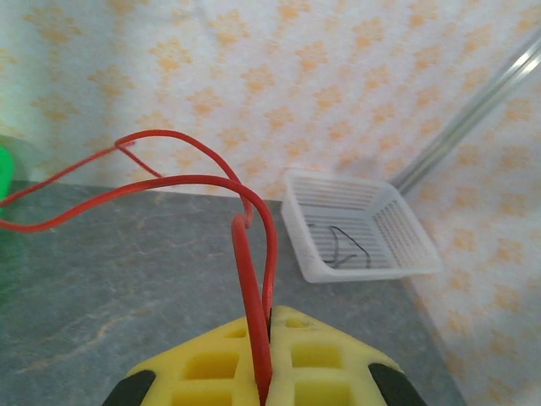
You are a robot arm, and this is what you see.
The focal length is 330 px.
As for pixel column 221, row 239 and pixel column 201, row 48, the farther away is pixel column 221, row 239.
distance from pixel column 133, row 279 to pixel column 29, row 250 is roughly 158 millimeters
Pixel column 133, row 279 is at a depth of 538 millimeters.
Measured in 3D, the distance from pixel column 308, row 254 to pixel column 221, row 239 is 173 millimeters.
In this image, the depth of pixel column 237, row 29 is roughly 472 millimeters.
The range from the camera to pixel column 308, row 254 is 630 millimeters.
